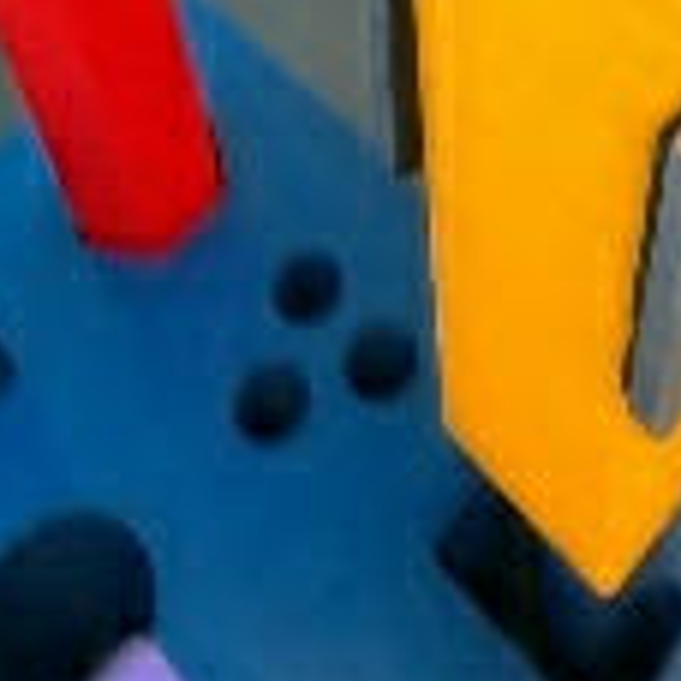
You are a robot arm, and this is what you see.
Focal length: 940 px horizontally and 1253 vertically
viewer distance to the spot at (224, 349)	9.2 inches
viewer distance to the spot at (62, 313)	9.7 inches
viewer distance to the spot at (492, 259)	6.1 inches
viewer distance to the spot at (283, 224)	9.9 inches
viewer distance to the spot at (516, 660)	7.3 inches
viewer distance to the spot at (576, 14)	4.6 inches
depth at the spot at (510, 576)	9.5 inches
